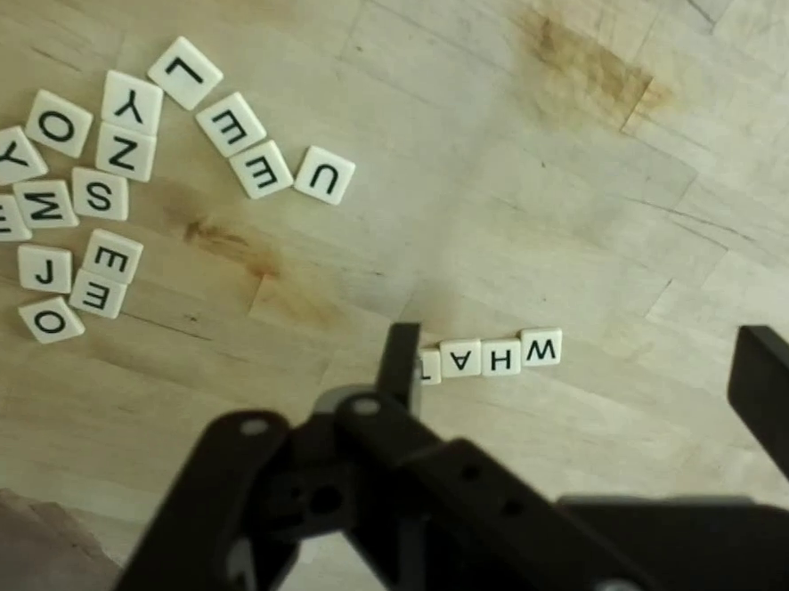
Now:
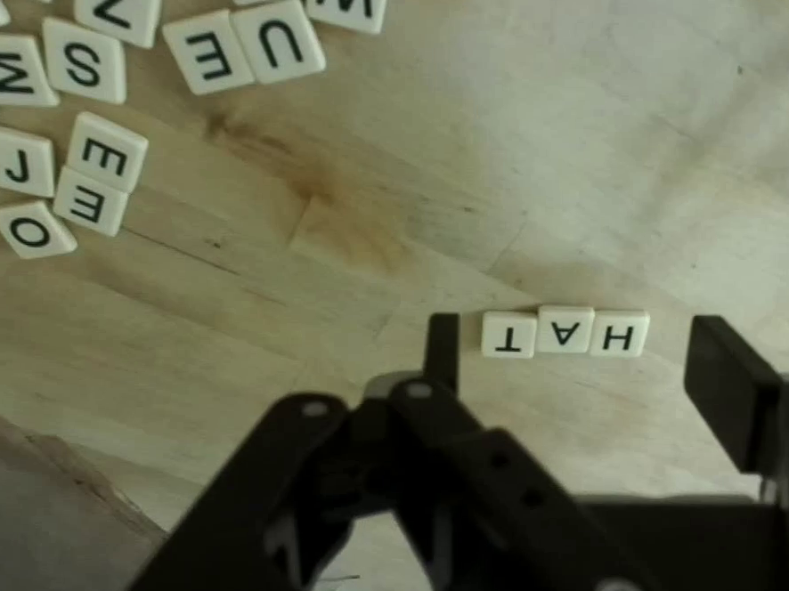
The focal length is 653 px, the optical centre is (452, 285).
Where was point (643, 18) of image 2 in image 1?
[474, 137]
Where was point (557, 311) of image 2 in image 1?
[453, 344]
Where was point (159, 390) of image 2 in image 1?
[146, 447]
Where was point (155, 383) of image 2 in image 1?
[143, 441]
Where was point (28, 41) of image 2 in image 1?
[61, 183]
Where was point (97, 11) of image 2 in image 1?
[111, 160]
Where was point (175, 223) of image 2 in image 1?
[162, 305]
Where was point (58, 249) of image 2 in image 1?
[71, 333]
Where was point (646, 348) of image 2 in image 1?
[523, 366]
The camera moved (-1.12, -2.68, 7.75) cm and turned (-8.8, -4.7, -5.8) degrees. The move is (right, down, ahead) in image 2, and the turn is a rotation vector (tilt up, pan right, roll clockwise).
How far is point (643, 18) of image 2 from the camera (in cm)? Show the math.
Same point in image 1: (474, 137)
Lens distortion: small
With the camera's turn undone = (474, 137) rotated by (8.8, 4.7, 5.8) degrees = (551, 31)
Parallax in x = 551 − 643 = -92 px
Pixels from centre = 551 − 452 = 99 px
Depth = (focal length × move right − pixels from centre × move ahead) / parallax = (653 × (-1.12) − 99 × 7.75) / (-92) = (-731.36 − 767.25) / (-92) = -1498.61 / (-92) = 16.3 cm
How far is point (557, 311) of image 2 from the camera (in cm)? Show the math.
Same point in image 1: (453, 344)
Lens distortion: small
With the camera's turn undone = (453, 344) rotated by (8.8, 4.7, 5.8) degrees = (506, 246)
Parallax in y = 246 − 311 = -65 px
Pixels from centre = 246 − 285 = -39 px
Depth = (focal length × move down − pixels from centre × move ahead) / parallax = (653 × (-2.68) − (-39) × 7.75) / (-65) = (-1750.04 − (-302.25)) / (-65) = -1447.79 / (-65) = 22.3 cm
